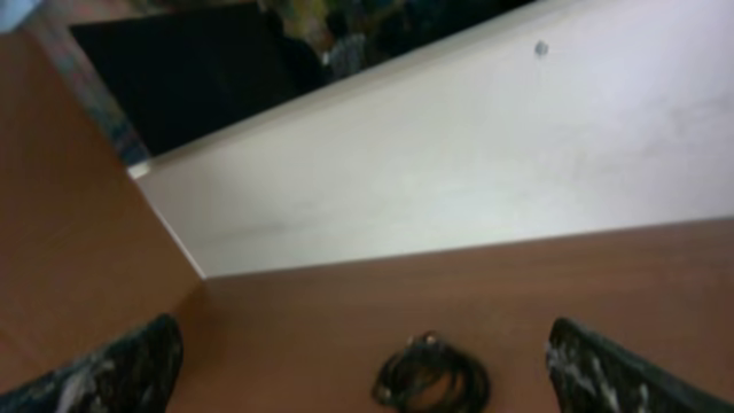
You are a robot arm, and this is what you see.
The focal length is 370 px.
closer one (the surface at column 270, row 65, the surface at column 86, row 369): The surface at column 86, row 369
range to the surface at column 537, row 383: 446mm
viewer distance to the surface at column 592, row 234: 629mm
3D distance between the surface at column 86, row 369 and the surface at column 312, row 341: 653mm
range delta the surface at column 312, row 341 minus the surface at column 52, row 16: -248mm
